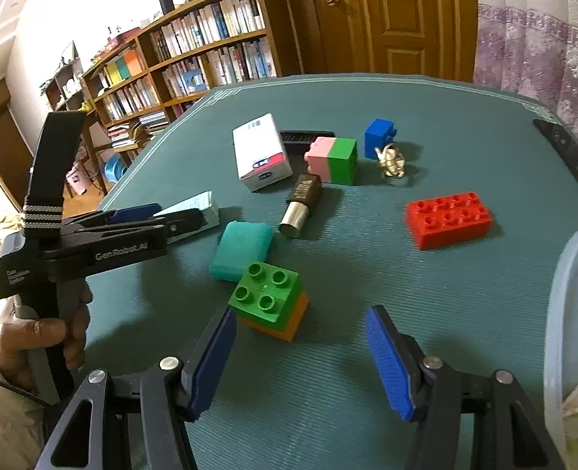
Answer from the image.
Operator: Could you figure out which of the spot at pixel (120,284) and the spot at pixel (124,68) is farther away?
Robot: spot at pixel (124,68)
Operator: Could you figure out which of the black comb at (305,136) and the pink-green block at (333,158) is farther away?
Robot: black comb
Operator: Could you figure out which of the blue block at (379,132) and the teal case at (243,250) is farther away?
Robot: blue block
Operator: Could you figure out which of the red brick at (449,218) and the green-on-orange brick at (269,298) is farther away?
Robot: red brick
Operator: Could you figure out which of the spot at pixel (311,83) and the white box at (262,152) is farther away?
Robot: spot at pixel (311,83)
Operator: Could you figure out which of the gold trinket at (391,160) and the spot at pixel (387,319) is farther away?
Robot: gold trinket at (391,160)
